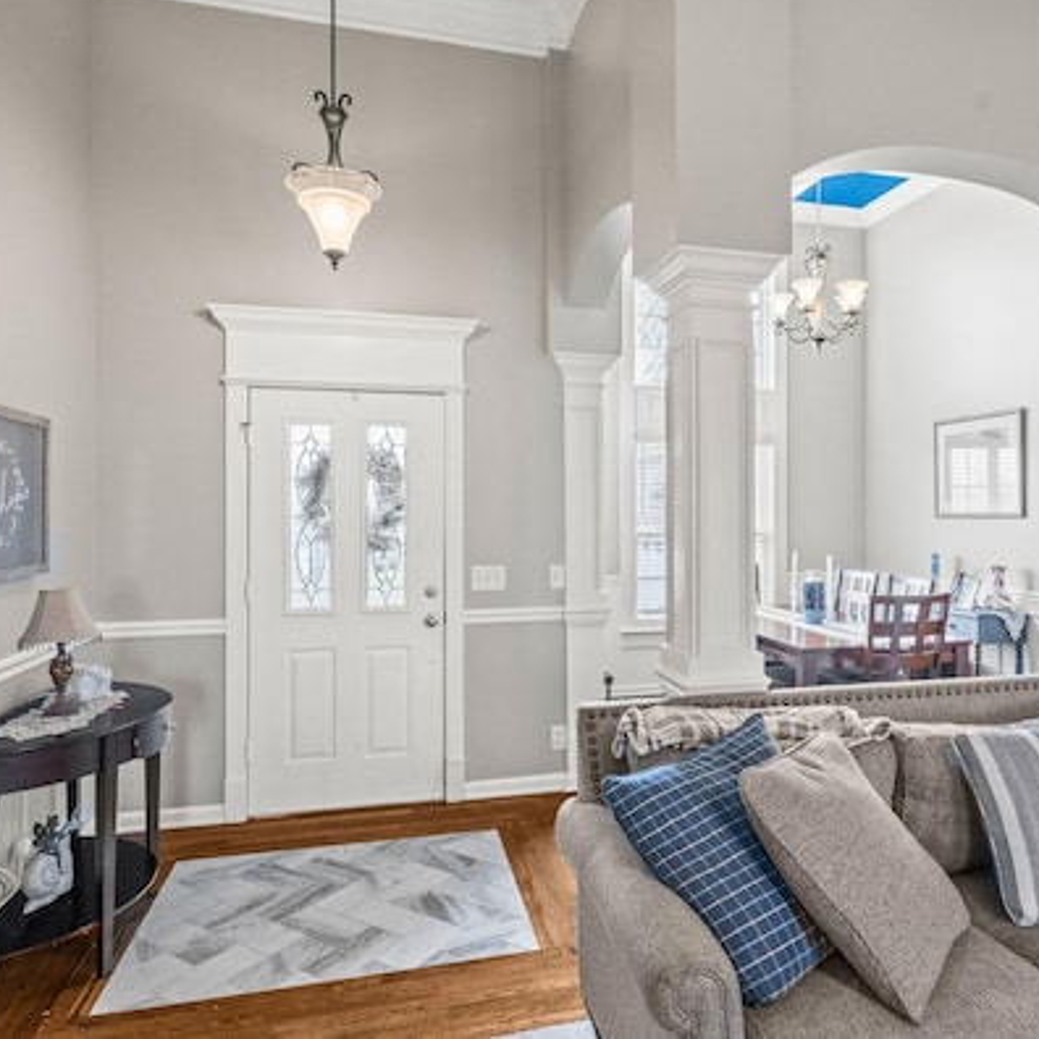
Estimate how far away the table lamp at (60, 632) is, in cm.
272.1
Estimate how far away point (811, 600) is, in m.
5.674
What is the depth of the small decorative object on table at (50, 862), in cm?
264.8
